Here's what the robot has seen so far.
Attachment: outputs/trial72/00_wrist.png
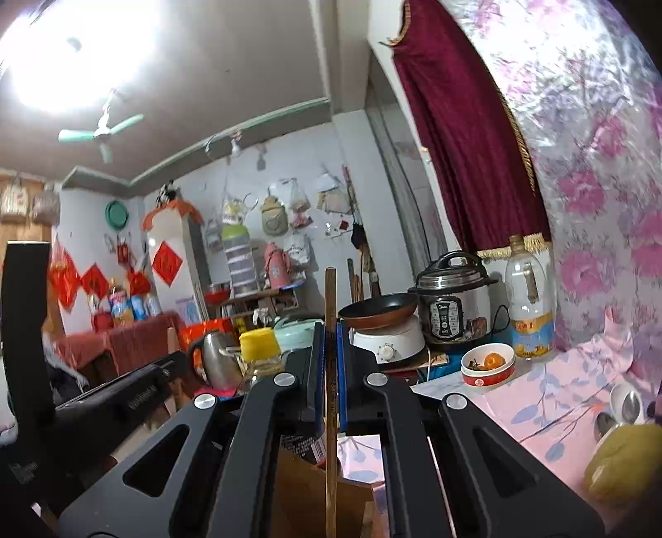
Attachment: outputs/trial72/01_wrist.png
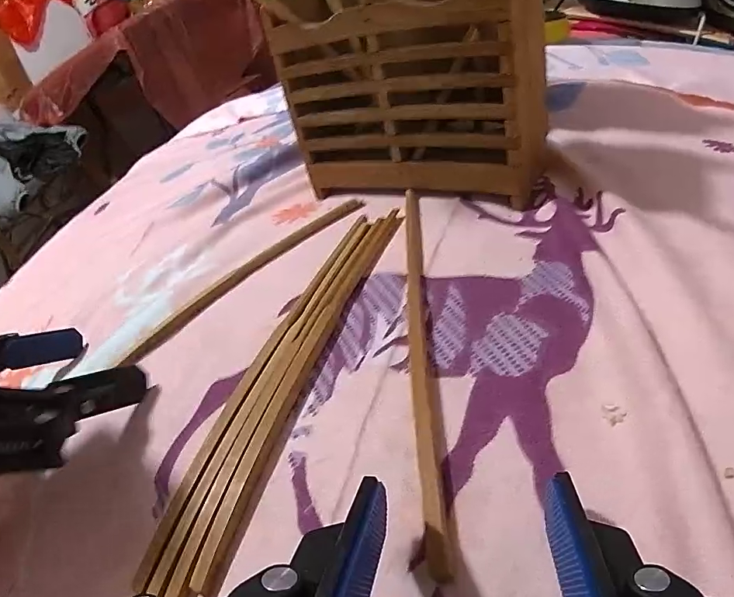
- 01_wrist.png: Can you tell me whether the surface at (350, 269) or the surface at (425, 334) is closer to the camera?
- the surface at (425, 334)
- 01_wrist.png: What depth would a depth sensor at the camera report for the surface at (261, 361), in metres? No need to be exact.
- 0.2 m
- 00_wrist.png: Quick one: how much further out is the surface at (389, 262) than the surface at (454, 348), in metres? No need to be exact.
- 1.4 m
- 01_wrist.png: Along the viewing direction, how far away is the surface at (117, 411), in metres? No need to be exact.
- 0.2 m
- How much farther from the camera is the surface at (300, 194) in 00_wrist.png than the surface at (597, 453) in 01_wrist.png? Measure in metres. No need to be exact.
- 2.2 m
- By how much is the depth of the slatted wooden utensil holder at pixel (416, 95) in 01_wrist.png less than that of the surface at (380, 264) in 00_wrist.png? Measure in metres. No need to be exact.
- 1.9 m
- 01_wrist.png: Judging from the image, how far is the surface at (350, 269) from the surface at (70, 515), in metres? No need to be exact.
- 0.2 m
